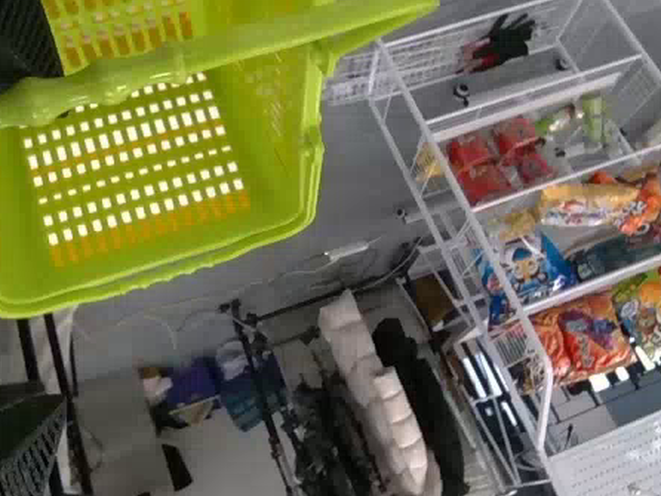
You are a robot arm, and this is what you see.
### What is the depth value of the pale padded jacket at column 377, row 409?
I'd say 323.1 cm.

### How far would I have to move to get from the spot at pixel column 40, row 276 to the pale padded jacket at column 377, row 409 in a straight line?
The distance is about 295.7 cm.

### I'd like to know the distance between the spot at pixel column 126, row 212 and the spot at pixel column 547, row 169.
Best guess: 143.5 cm.

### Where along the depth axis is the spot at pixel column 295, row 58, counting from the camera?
The camera is 32.3 cm from the spot at pixel column 295, row 58.

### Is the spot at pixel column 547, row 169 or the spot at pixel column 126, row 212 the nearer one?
The spot at pixel column 126, row 212 is closer to the camera.

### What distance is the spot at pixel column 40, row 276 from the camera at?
I'd estimate 44.8 cm.

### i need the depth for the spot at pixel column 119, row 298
That's 280.8 cm.

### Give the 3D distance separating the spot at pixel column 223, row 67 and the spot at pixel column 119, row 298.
About 253.5 cm apart.

